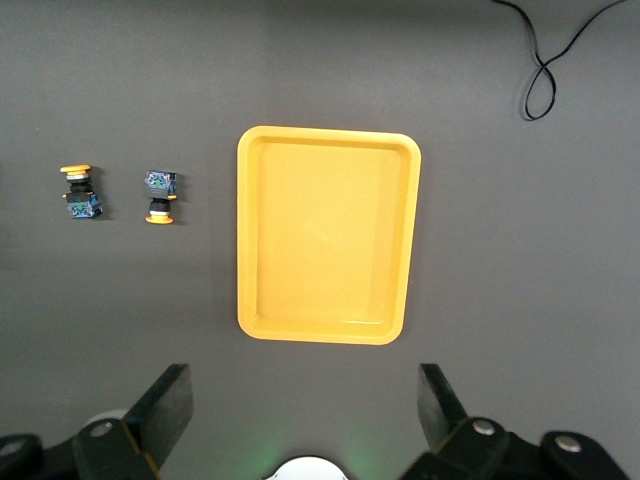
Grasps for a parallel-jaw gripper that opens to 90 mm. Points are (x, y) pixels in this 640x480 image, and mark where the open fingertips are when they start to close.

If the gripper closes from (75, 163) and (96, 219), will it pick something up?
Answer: Yes

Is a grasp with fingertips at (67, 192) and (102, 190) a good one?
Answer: Yes

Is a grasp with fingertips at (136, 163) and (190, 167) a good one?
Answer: No

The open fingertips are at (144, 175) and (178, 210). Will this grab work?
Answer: Yes

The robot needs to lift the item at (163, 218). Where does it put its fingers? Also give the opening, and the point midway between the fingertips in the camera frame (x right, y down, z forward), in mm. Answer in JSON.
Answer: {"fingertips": [[144, 194], [183, 199]], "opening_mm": 62, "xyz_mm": [-248, -70, 602]}

